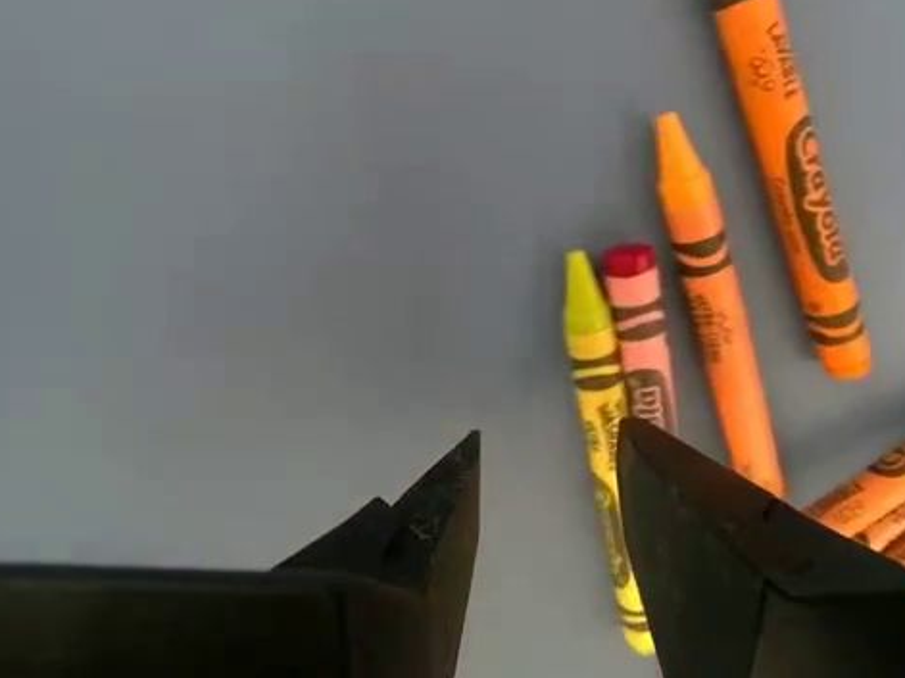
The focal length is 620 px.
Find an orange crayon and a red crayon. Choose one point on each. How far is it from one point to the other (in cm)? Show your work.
Orange crayon: pixel (713, 317), depth ≈ 12.2 cm
Red crayon: pixel (642, 335), depth ≈ 12.3 cm
Offset in the image plane ≈ 1.4 cm
Depth offset = 12.3 − 12.2 = 0.1 cm
Distance = √(offset in the image plane² + depth offset²) = √(1.4² + 0.1²) = 1.4 cm
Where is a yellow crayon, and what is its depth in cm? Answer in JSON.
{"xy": [598, 436], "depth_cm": 13.3}
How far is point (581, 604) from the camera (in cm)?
15.8
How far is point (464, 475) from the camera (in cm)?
8.3
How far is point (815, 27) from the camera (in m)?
0.109
